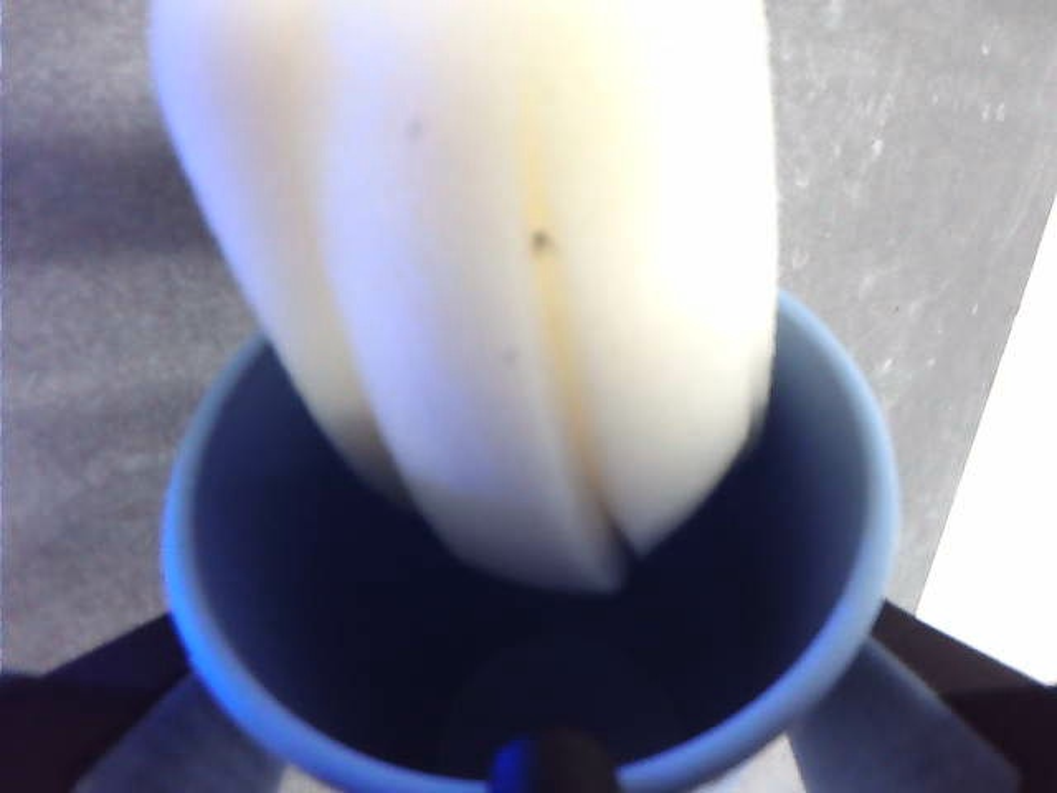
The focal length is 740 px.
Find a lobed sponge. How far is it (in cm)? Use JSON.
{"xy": [497, 281], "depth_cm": 6.5}
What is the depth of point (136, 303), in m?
0.14
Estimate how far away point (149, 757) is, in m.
0.07
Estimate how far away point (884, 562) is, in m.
0.07
